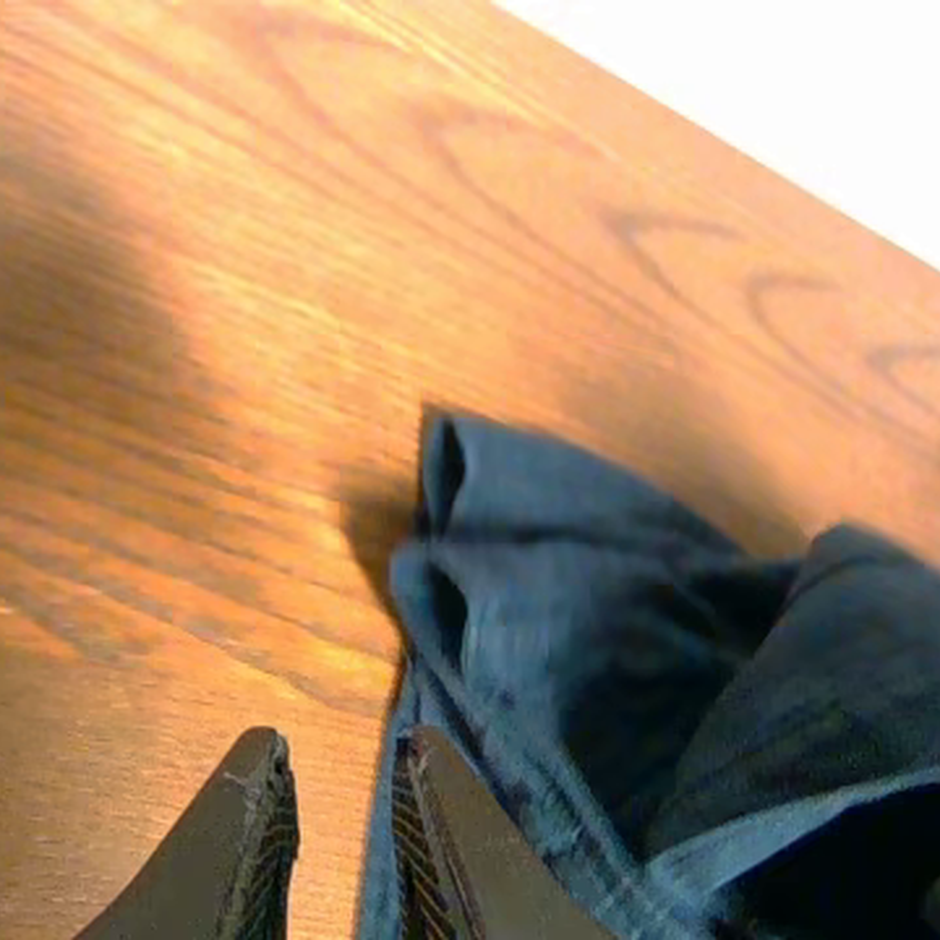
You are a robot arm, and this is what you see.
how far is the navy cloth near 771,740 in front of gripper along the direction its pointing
10.4 cm
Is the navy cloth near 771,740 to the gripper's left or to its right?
Right
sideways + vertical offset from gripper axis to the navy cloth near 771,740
Right 11.7 cm, down 9.5 cm
